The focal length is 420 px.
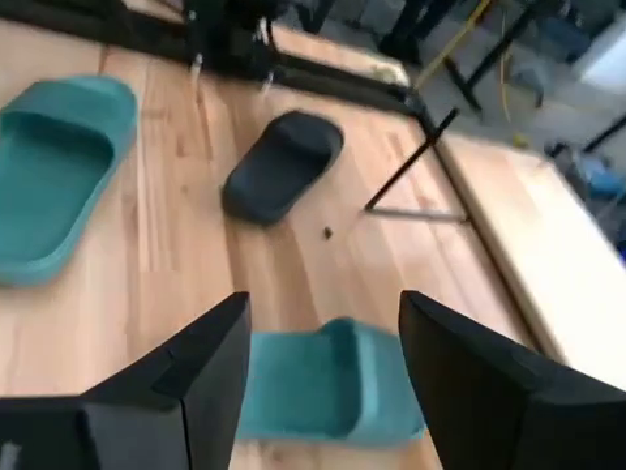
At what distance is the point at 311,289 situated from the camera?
45.8 centimetres

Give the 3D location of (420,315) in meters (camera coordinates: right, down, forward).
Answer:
(0.023, 0.017, 0.090)

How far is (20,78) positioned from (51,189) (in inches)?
7.01

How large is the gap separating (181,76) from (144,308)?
0.354 metres

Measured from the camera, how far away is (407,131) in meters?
0.766

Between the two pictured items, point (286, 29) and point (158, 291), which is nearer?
point (158, 291)

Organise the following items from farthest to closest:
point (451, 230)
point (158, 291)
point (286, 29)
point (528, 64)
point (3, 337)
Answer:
point (528, 64) > point (286, 29) > point (451, 230) > point (158, 291) > point (3, 337)

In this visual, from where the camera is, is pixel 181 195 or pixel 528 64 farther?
pixel 528 64

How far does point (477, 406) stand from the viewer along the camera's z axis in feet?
0.231

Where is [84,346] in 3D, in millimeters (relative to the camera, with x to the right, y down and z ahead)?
(-180, 87, 319)

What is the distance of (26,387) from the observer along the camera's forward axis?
28.6cm

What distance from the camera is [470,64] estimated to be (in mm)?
3433

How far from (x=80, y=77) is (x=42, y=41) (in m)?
0.124

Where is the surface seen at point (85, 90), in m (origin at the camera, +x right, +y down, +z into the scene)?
(-0.228, -0.144, 0.407)

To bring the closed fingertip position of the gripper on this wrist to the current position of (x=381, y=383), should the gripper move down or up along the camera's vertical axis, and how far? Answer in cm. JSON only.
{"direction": "down", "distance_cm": 10.9}

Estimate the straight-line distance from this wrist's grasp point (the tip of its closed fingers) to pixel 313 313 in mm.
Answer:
337

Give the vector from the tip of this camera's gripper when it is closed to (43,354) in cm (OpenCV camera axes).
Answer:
(-20.7, 7.0, 19.3)

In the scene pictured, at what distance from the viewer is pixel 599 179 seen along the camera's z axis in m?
3.124

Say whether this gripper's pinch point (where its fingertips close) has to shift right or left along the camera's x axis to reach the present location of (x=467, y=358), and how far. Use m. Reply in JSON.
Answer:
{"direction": "right", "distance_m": 0.022}

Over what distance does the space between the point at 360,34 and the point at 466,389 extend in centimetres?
319.9

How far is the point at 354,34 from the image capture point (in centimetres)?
288.4

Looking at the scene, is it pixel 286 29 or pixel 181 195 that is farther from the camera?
pixel 286 29

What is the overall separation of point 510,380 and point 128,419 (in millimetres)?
52

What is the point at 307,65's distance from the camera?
2.342ft

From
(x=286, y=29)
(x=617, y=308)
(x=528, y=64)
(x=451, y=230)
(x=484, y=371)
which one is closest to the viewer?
(x=484, y=371)

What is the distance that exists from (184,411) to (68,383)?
0.305 meters

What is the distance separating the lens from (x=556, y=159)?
3243mm
